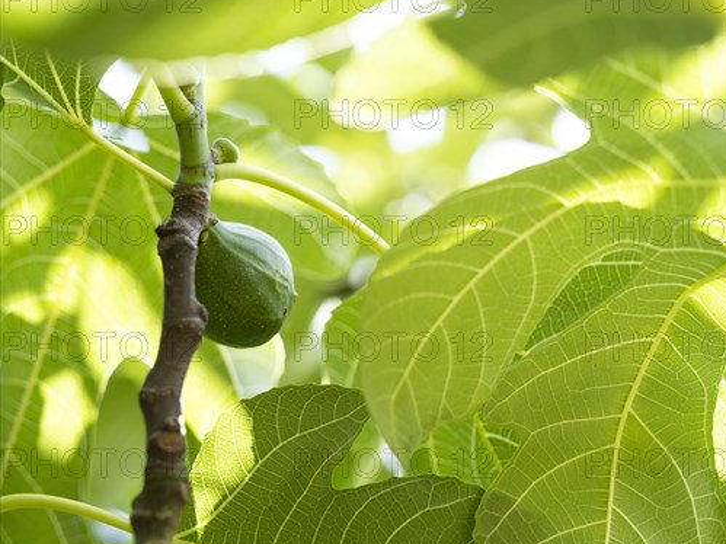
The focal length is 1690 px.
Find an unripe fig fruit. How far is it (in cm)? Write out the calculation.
Location: (243, 284)
Opposite edges: (232, 223), (253, 346)
Size in the image = sqrt((253 - 232)^2 + (346 - 223)^2) = 125 px
Real size ≈ 3.7 cm
Distance = focal length * real size / size in the image = 1690 * 3.7 / 125 = 50.0 cm
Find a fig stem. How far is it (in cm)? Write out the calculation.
Location: (304, 198)
Opposite edges: (221, 163), (389, 246)
Size in the image = sqrt((389 - 221)^2 + (246 - 163)^2) = 187 px
Real size ≈ 5.6 cm
Distance = focal length * real size / size in the image = 1690 * 5.6 / 187 = 50.6 cm
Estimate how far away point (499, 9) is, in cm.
36.7
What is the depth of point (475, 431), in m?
0.528
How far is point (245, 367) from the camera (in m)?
0.577
